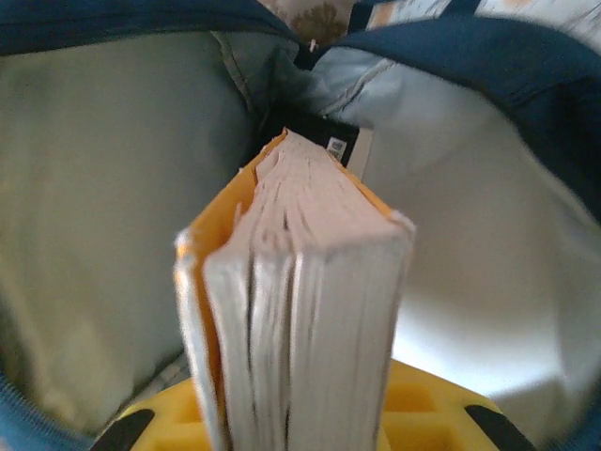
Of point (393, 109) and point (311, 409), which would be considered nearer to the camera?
point (311, 409)

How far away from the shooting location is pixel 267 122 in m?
0.38

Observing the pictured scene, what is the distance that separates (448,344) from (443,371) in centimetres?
1.8

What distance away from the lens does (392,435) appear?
60 millimetres

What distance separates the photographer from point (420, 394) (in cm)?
7.3

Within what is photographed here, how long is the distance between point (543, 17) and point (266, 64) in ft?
0.67

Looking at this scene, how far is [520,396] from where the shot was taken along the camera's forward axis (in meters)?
0.20

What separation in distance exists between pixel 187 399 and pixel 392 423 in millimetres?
38

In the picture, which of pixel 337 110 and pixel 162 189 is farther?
pixel 337 110

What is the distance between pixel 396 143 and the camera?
0.30 metres

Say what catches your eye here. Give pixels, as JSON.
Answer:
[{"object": "barcode", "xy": [332, 144]}]

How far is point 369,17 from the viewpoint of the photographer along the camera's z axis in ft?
1.29

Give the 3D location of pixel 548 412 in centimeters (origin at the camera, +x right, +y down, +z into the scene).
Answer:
(12.5, 9.5, 18.4)

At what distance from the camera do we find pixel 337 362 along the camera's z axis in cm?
5.4

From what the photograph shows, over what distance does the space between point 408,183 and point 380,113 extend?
2.54 inches

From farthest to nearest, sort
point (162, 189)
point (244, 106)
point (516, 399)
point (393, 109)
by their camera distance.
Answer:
point (244, 106)
point (393, 109)
point (162, 189)
point (516, 399)

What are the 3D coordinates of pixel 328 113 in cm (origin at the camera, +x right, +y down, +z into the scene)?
(2.3, -10.2, 33.4)

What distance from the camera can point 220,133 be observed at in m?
0.30
